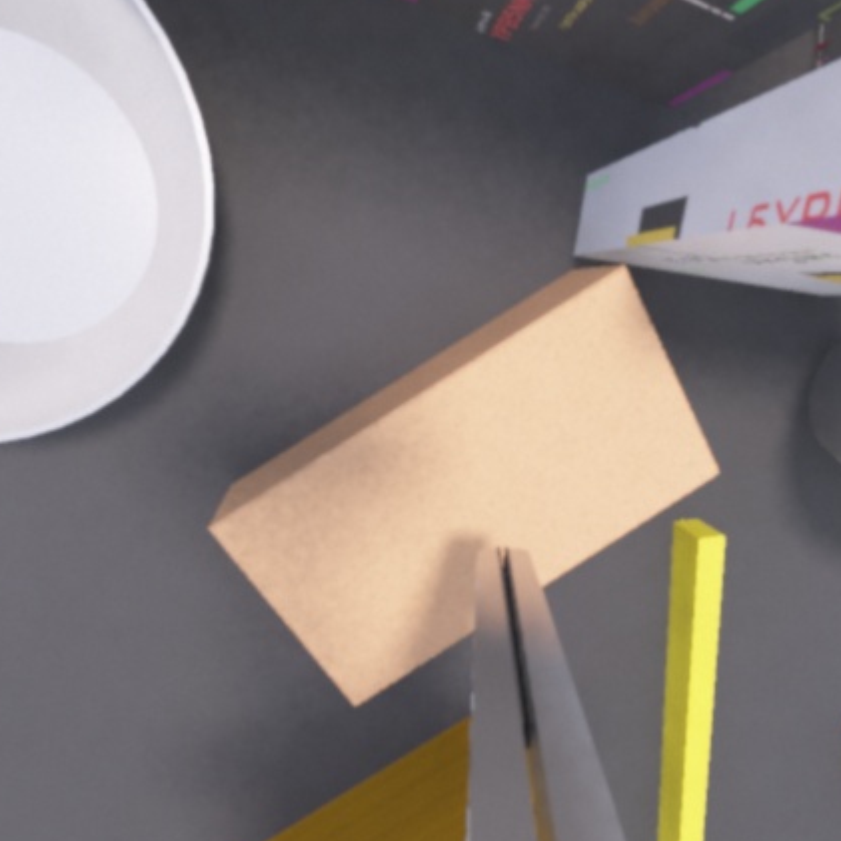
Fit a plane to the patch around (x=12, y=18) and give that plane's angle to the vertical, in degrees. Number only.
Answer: 46
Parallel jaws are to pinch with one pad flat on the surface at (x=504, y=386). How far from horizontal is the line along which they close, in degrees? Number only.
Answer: 90
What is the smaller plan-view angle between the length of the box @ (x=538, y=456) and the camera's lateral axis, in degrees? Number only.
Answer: 32
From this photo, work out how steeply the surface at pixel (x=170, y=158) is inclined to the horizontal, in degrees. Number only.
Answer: 49
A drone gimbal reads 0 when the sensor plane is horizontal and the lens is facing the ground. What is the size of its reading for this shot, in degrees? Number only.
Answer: 14
